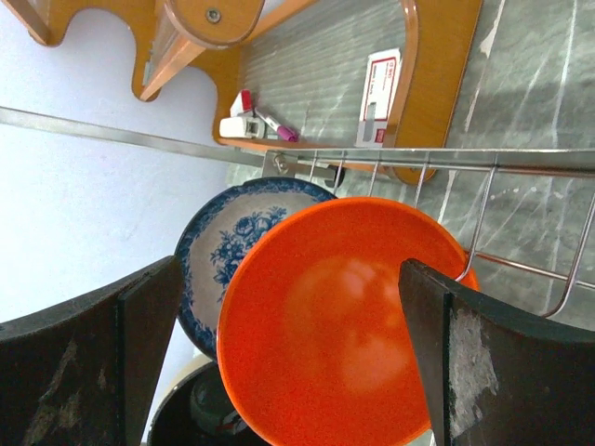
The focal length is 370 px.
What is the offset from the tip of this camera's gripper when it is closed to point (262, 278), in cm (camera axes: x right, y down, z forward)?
(-1.4, 0.7, 0.1)

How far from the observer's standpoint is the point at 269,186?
22.8cm

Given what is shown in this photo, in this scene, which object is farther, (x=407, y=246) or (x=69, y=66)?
(x=69, y=66)

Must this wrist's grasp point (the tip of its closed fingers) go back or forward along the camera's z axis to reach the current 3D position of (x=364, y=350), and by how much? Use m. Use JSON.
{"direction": "forward", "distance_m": 0.024}

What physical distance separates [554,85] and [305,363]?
0.18 meters

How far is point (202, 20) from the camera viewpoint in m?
0.15

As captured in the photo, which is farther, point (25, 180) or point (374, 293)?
point (25, 180)

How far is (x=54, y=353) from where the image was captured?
0.07m

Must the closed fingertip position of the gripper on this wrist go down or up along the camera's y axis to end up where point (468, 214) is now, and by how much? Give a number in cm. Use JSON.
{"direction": "up", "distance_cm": 2.0}

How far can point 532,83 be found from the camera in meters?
0.19

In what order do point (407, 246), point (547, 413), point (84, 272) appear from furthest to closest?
point (84, 272) → point (407, 246) → point (547, 413)

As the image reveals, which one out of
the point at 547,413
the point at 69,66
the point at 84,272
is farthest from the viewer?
the point at 84,272

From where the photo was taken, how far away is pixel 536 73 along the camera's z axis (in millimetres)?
187

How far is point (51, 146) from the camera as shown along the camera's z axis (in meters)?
0.57

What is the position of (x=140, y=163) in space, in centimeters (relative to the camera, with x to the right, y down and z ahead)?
(-28.5, -10.0, 63.3)

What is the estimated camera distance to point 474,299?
0.10 metres

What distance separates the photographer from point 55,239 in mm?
606

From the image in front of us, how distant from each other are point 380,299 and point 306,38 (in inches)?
14.51

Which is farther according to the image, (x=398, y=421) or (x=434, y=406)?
(x=398, y=421)

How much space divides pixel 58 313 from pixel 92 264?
642 mm

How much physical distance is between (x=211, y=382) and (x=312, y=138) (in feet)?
0.83

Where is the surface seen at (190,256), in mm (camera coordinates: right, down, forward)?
(-67, 22, 215)

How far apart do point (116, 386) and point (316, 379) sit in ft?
0.32

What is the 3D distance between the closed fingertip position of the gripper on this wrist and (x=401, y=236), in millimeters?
47

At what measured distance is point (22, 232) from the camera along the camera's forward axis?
22.98 inches

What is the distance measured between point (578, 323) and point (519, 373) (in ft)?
0.39

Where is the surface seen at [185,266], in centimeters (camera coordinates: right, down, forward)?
(-6.9, 2.7, 21.3)
